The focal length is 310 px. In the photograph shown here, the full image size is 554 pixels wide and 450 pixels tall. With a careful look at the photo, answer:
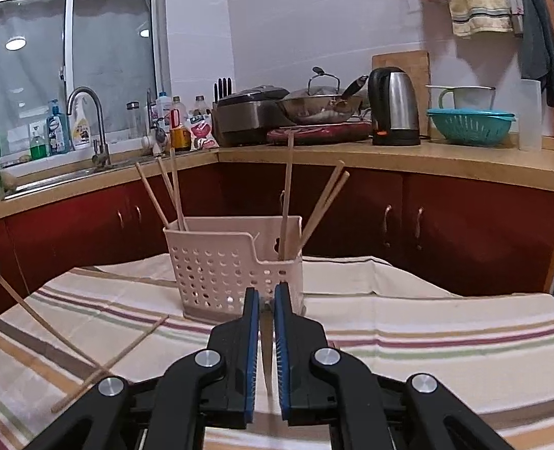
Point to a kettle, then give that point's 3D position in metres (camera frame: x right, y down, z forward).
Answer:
(393,112), at (0.323, -0.307, 0.784)

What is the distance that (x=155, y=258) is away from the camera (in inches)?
28.45

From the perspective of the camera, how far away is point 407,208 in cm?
67.5

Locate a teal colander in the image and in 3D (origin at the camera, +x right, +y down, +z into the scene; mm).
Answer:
[470, 125], at (561, -283, 742)

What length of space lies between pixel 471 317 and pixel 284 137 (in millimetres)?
827

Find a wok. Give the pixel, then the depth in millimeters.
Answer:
(322, 102), 998 millimeters

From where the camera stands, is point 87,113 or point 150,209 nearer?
point 150,209

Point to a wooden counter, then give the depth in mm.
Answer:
[416, 158], 618 mm

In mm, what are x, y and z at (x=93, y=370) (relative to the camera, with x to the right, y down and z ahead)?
(-245, 198, 335)

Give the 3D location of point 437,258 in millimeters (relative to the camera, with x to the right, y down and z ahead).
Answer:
(371, 79, 655)

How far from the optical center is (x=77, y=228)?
2.655 ft

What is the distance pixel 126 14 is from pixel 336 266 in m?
1.85

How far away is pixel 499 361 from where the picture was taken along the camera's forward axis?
284 millimetres

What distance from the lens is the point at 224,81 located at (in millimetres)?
1408

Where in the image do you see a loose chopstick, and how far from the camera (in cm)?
(130,346), 38.8 cm

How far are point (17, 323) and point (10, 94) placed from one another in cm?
140.3

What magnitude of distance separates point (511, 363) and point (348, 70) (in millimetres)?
1305

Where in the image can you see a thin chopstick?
(266, 360)

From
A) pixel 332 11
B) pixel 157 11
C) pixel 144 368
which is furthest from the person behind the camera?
pixel 157 11

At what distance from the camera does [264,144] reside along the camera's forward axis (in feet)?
3.90

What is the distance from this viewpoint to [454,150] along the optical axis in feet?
2.29

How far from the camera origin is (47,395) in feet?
0.90

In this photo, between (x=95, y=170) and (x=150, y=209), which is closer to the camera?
(x=150, y=209)
